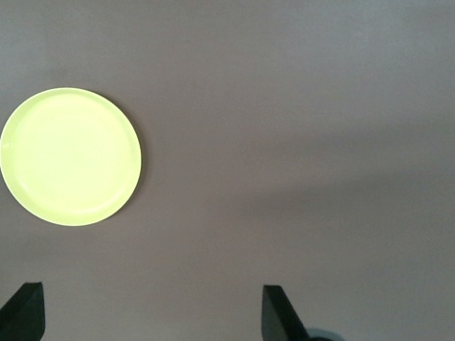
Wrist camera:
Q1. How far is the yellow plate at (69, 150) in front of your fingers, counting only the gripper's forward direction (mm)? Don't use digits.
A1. three hundred forty millimetres

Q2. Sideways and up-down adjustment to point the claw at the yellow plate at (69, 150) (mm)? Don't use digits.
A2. left by one hundred thirty-six millimetres, up by thirty-two millimetres

